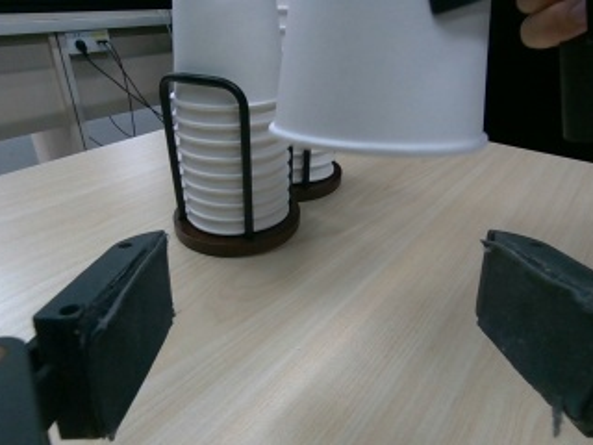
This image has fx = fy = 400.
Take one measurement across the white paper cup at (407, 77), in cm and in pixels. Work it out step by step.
Actual size ≈ 7.5 cm
Opposite edges: (280, 77), (484, 77)
Apparent size = 484 − 280 = 204 px
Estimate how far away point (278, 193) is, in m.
0.303
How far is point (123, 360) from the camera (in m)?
0.073
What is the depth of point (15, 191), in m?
0.391
